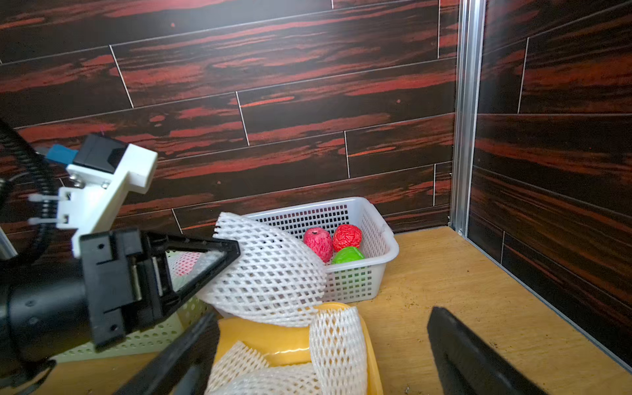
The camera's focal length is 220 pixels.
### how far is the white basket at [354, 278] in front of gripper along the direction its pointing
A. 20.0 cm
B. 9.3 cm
A

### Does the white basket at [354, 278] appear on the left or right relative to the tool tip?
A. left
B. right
B

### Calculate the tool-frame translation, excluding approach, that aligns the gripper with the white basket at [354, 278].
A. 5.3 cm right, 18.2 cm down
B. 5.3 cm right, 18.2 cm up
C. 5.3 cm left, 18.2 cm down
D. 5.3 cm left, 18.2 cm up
A

